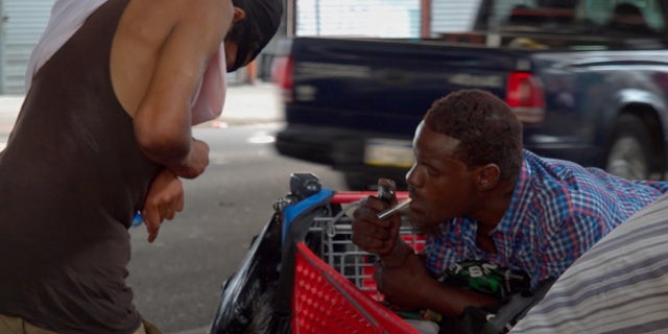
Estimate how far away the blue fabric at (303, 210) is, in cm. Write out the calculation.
Opposite edges: (281, 238), (333, 191)
True size ≈ 18.9 cm
Size in pixels = √((333 - 281)² + (238 - 191)²) = 70 px
Focal length ≈ 1260 px
Depth = focal length · true size / size in pixels = 1260 · 18.9 / 70 = 340.2 cm
